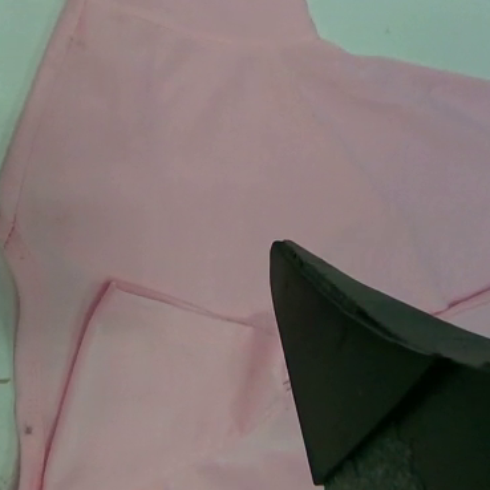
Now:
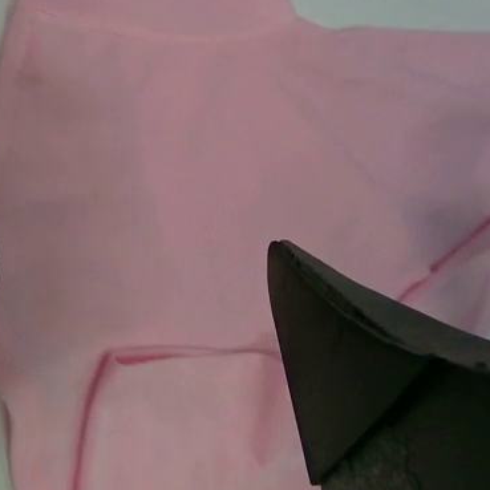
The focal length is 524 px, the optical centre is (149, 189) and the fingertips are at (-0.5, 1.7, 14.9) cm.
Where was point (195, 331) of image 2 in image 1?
[192, 288]
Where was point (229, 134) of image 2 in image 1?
[244, 128]
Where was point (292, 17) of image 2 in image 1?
[314, 37]
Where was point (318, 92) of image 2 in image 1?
[335, 107]
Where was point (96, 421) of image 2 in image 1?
[91, 335]
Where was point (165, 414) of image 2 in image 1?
[154, 353]
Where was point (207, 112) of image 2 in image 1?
[226, 104]
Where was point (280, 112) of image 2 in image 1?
[296, 118]
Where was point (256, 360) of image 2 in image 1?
[247, 332]
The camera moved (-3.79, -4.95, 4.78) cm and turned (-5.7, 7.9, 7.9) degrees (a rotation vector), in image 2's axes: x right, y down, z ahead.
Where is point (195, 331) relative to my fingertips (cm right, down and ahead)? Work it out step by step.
Same point in image 1: (192, 288)
Lens distortion: small
With the camera's turn undone = (192, 288) rotated by (5.7, -7.9, -7.9) degrees = (129, 233)
Disparity in y = 233 − 331 = -98 px
Pixels from centre = 233 − 189 = 44 px
Depth = (focal length × move down − pixels from centre × move ahead) ÷ disparity = (524 × (-4.95) − 44 × 4.78) ÷ (-98) = (-2593.8 − 210.32) ÷ (-98) = -2804.12 ÷ (-98) = 28.6 cm
Right of the camera = (x − centre x) × depth ÷ focal length = (195 − 149) × 28.6 ÷ 524 = 2.5 cm
Down from the camera = (y − centre y) × depth ÷ focal length = (331 − 189) × 28.6 ÷ 524 = 7.8 cm
Offset = (right, down, depth) − fingertips = (2.5, 7.8, 28.6) − (-0.5, 1.7, 14.9) = (3.0, 6.1, 13.7) cm
Between the fingers? no
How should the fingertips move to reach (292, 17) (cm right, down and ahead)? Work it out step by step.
Same point in image 1: (314, 37)
Lens distortion: small
With the camera's turn undone = (314, 37) rotated by (5.7, -7.9, -7.9) degrees = (216, -32)
Disparity in x = 216 − 292 = -76 px
Pixels from centre = 216 − 149 = 67 px
Depth = (focal length × move right − pixels from centre × move ahead) ÷ disparity = (524 × (-3.79) − 67 × 4.78) ÷ (-76) = (-1985.96 − 320.26) ÷ (-76) = -2306.22 ÷ (-76) = 30.3 cm
Right of the camera = (x − centre x) × depth ÷ focal length = (292 − 149) × 30.3 ÷ 524 = 8.3 cm
Down from the camera = (y − centre y) × depth ÷ focal length = (17 − 189) × 30.3 ÷ 524 = -9.9 cm
Offset = (right, down, depth) − fingertips = (8.3, -9.9, 30.3) − (-0.5, 1.7, 14.9) = (8.8, -11.6, 15.4) cm
Between the fingers? no
